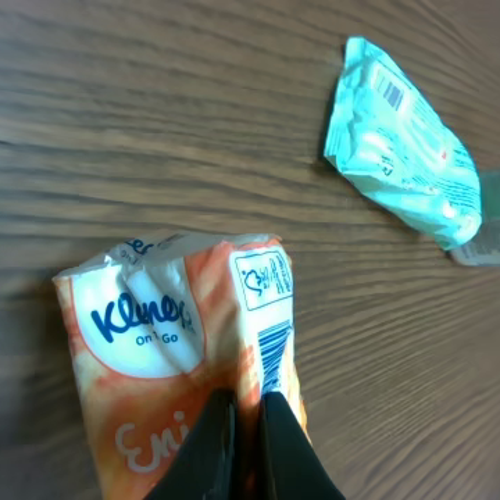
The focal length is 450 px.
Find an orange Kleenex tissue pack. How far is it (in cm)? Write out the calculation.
Location: (178, 300)
Edges: (77, 381), (293, 334)
Size in pixels = √((293 - 77)² + (381 - 334)²) = 221 px
True size ≈ 5.2 cm
Distance from the camera = focal length × true size / size in pixels = 450 × 5.2 / 221 = 10.6 cm
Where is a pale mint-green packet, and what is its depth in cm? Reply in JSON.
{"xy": [393, 150], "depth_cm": 22.3}
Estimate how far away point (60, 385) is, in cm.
13.3
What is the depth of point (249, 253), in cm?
9.8
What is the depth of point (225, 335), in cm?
9.3
